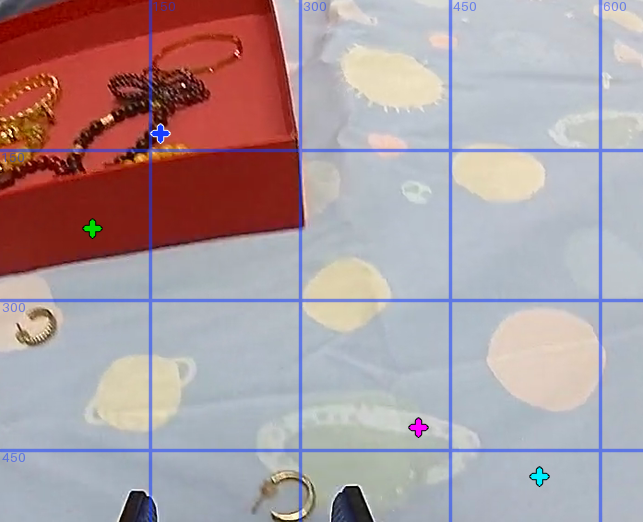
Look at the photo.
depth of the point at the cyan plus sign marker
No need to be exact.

172 millimetres

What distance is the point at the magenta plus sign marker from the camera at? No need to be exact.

187 millimetres

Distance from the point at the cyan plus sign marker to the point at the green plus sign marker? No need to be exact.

201 millimetres

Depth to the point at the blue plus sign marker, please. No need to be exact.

309 millimetres

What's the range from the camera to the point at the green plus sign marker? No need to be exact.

232 millimetres

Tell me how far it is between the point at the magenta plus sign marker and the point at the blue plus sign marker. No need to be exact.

216 millimetres

